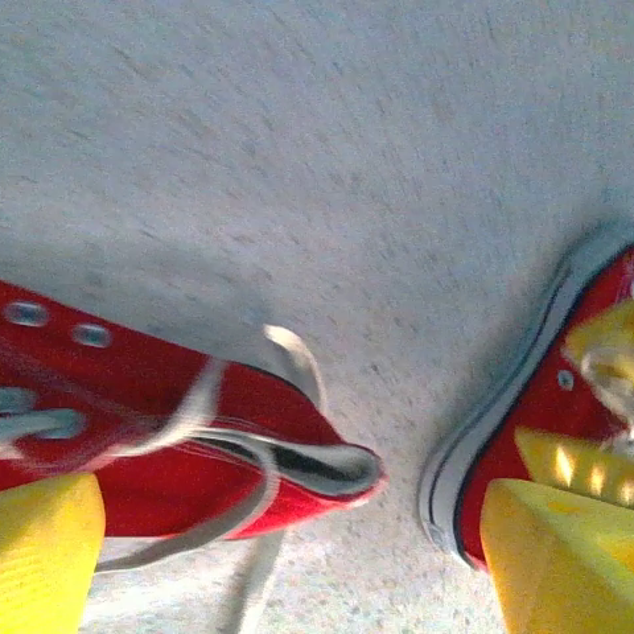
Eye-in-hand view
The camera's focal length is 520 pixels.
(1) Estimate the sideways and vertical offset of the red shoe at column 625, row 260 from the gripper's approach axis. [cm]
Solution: It's 18.9 cm right and 3.1 cm down in the gripper's frame.
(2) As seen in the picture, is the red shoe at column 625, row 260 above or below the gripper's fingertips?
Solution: In the picture, the red shoe at column 625, row 260 is above the gripper's fingertips.
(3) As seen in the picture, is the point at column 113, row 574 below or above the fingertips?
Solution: The point at column 113, row 574 appears below the fingertips in the picture.
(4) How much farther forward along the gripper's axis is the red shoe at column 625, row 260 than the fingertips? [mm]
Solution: 208 mm from the fingertips.
